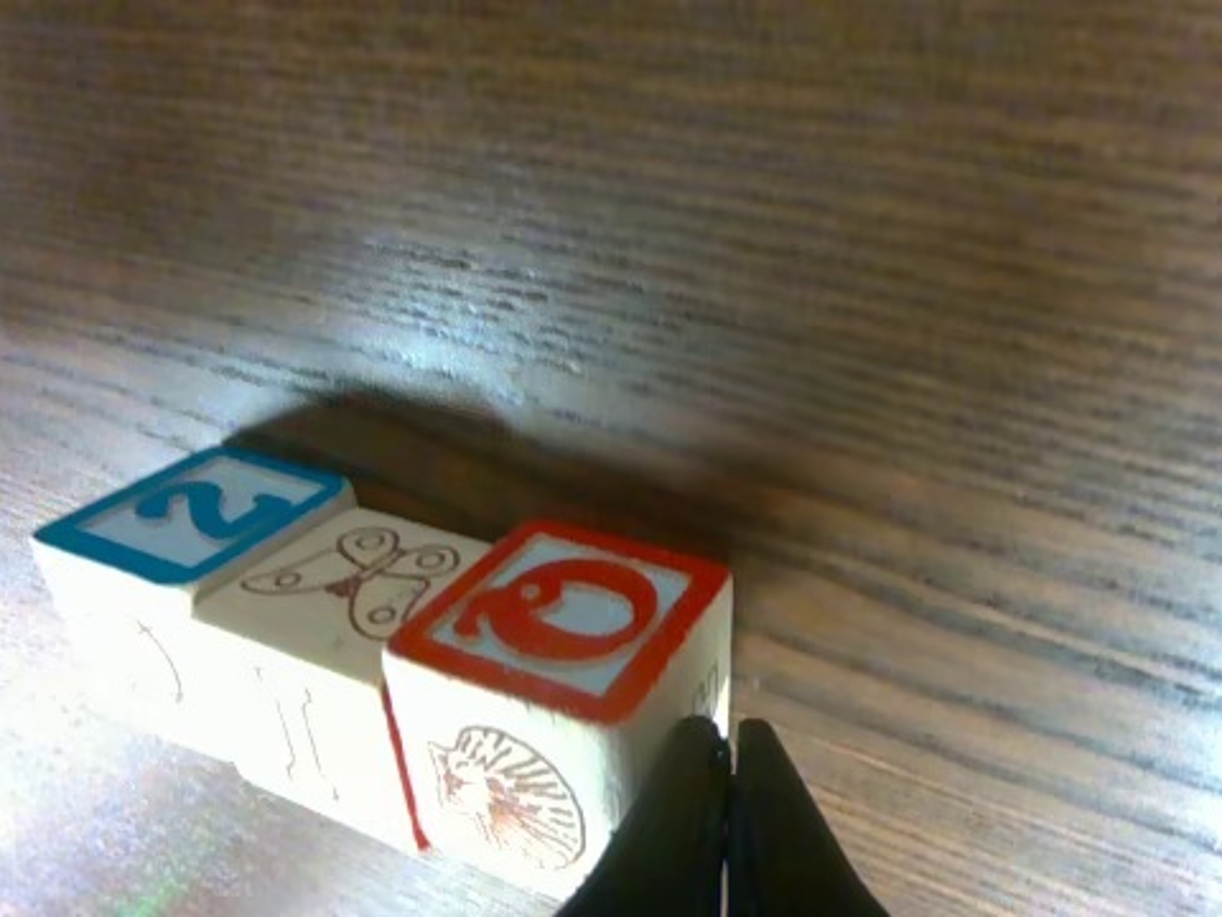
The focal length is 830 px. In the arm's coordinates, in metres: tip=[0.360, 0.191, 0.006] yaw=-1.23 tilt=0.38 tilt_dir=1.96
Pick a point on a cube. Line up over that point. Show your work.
Cube: at (561, 653)
Where the gripper would land: (765, 672)
Error right in the picture: about -0.017 m
Error up in the picture: about 0.013 m
Picture right, in the arm's axes = (cos(yaw), sin(yaw)) = (cos(-1.23), sin(-1.23)) = (0.334, -0.942)
Picture up, in the arm's axes = (-sin(yaw), cos(yaw)) = (0.942, 0.334)
Move = error right * picture right + error up * picture up = -0.017 * (0.334, -0.942) + 0.013 * (0.942, 0.334) = (0.007, 0.020) m
Target = tip + move = (0.360, 0.191) + (0.007, 0.020) = (0.367, 0.211) m
Length of the move = sqrt(0.007^2 + 0.020^2) = 0.021 m
Lined up already (within 0.02 m)? 0.021 >= 0.02, so no
